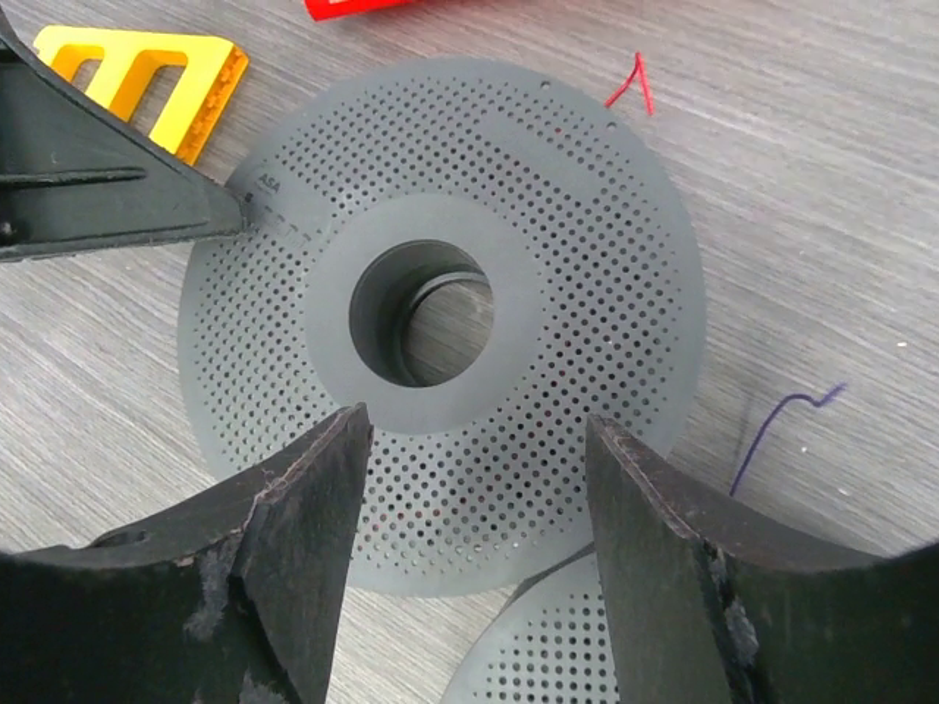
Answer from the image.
Tell me whether the perforated flange @ x=540, y=653 is left or right of the end effector.
right
The gripper must shift which way to line up with the grey spool @ x=449, y=172, left or right?
left
What is the depth gap between the gripper fingertips and the grey spool @ x=449, y=172, along the approach direction only (meters)? Roughly is fine.
0.12 m
